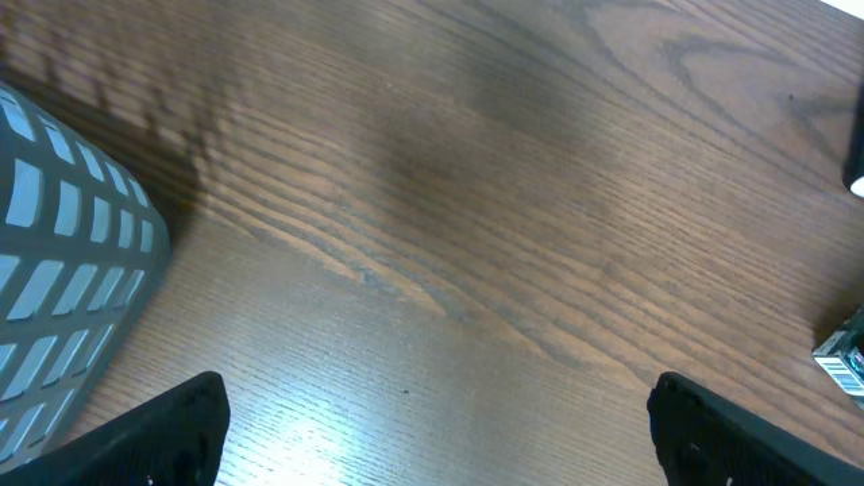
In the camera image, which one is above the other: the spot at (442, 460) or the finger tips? The finger tips.
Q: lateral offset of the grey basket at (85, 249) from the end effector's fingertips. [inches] Left: 5.8 in.
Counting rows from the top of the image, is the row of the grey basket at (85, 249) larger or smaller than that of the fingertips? Smaller.
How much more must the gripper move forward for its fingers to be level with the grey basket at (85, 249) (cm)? 9.4 cm.
